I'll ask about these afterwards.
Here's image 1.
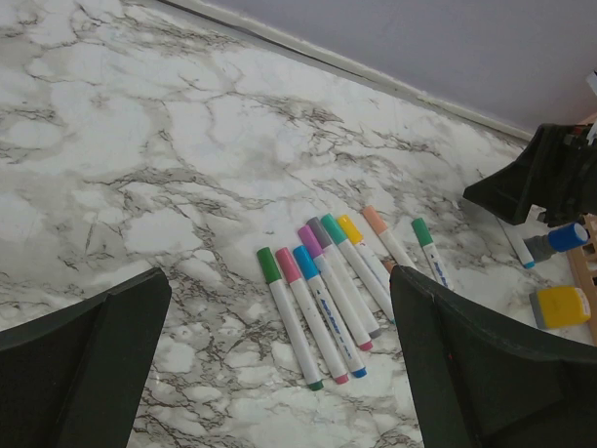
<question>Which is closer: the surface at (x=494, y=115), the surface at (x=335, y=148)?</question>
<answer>surface at (x=335, y=148)</answer>
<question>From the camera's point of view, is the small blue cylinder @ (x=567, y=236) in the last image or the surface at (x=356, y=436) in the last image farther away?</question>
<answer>small blue cylinder @ (x=567, y=236) in the last image</answer>
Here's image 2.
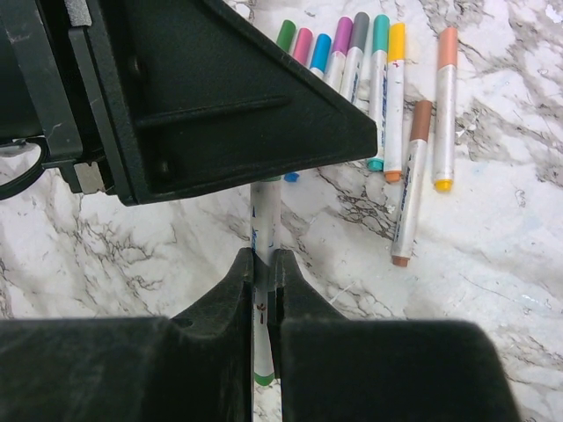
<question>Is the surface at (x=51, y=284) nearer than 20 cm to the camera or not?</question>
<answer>No</answer>
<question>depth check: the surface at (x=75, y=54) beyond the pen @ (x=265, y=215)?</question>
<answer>No</answer>
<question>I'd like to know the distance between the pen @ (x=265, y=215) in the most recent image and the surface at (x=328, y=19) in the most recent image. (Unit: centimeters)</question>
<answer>22.6</answer>
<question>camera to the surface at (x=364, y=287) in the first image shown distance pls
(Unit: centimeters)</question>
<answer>36.3</answer>
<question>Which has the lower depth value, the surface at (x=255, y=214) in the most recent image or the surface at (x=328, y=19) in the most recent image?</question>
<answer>surface at (x=255, y=214) in the most recent image</answer>
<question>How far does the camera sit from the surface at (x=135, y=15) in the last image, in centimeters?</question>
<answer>9.7</answer>
